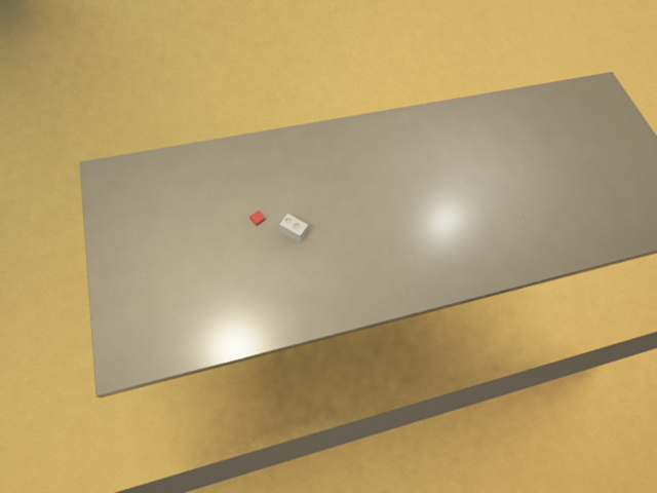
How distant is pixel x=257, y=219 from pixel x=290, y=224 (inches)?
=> 4 in
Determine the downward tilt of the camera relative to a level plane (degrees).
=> 65 degrees
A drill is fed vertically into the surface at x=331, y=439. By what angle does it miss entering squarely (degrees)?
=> 0 degrees
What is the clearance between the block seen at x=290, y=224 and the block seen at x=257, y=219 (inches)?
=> 2 in
